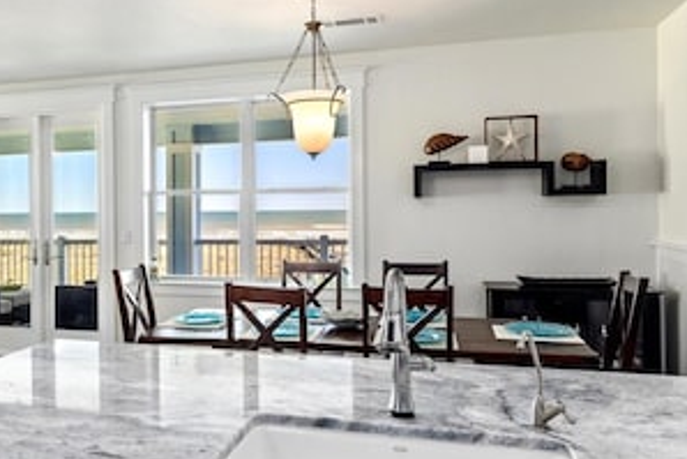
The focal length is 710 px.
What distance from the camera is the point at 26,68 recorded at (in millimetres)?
5228

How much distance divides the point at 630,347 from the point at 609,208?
168 cm

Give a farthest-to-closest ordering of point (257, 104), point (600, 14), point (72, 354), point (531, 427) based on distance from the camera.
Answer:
1. point (257, 104)
2. point (600, 14)
3. point (72, 354)
4. point (531, 427)

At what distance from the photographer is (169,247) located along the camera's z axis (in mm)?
5764

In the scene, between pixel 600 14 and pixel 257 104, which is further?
pixel 257 104

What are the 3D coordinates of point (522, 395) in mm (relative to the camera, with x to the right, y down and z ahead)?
(407, 393, 1813)

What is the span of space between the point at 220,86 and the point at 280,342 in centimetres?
271

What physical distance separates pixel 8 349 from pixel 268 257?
267 centimetres

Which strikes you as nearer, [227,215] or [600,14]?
[600,14]

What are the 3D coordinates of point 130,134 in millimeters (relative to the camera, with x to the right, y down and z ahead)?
(-1785, -789, 5652)

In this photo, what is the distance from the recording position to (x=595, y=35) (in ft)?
16.7

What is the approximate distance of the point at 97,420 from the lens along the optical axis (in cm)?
147

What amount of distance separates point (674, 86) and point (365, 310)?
109 inches

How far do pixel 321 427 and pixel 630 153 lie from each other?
163 inches

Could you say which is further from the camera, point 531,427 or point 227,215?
point 227,215

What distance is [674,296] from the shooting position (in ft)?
15.7

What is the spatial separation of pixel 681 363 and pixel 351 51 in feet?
9.55

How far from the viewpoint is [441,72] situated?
17.2 ft

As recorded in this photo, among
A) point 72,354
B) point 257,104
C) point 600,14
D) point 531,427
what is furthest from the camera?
point 257,104

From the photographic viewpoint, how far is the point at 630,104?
16.7ft

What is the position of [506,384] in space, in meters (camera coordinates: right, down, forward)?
(0.39, 0.39, 1.92)

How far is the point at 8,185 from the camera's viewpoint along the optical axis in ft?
19.7

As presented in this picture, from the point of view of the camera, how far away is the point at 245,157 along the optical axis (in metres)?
5.63
